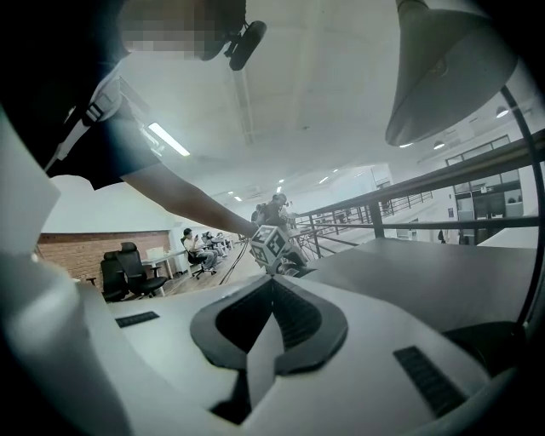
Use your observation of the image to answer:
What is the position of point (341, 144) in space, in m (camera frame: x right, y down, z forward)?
(2.050, -2.155, 3.390)

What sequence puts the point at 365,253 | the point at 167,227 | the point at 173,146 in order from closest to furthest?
the point at 365,253
the point at 173,146
the point at 167,227

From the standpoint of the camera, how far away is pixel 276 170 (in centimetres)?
369.7

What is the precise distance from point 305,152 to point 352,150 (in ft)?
5.105

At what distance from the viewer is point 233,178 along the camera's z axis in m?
3.677

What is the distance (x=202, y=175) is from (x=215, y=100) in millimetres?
2297

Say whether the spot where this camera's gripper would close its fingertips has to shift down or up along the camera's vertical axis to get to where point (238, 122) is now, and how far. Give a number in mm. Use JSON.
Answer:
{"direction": "up", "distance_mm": 2260}

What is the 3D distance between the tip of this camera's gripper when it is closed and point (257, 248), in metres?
0.206

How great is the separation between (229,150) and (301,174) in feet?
7.475

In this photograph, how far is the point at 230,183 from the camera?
3679 millimetres

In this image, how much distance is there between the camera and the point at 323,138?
336.6cm

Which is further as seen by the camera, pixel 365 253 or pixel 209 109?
pixel 209 109

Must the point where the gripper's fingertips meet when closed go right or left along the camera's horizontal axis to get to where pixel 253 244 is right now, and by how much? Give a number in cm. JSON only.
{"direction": "left", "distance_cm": 4.7}

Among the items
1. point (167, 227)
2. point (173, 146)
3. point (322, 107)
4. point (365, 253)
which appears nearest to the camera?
point (365, 253)

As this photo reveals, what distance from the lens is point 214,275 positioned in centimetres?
296.7

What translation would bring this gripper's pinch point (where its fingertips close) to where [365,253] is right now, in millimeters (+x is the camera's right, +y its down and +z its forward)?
(427, 124, 404)

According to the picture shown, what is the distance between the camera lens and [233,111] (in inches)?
89.43

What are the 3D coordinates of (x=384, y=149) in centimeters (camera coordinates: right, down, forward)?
(374.5, -223.7, 332.5)

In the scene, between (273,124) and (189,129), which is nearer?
(189,129)

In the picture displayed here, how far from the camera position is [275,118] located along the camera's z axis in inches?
112.84

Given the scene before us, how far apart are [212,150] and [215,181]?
937 mm

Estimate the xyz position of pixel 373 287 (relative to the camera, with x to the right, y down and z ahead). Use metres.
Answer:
(0.269, 0.198, 0.274)

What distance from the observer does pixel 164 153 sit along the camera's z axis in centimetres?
267.6

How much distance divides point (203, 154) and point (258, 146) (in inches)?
65.28

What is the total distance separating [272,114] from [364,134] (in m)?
2.975

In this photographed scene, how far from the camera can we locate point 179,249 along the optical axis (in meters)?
3.413

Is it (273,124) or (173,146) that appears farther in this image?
(273,124)
